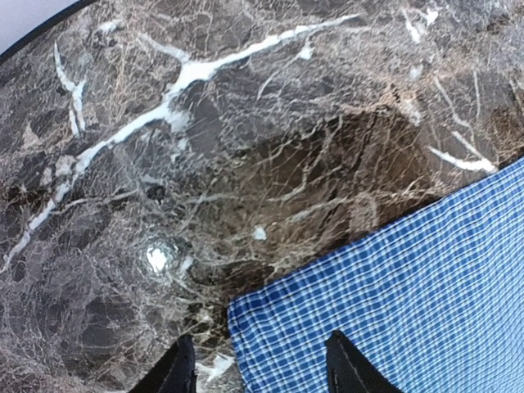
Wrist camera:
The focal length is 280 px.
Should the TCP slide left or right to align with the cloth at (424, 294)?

Right

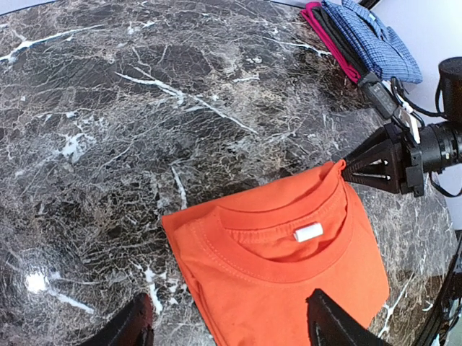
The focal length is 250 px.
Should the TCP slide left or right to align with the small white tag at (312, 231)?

Right

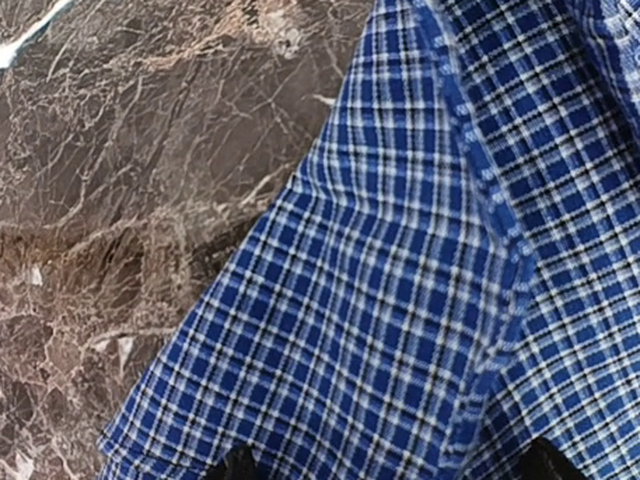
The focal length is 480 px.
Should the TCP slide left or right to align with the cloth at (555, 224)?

Right

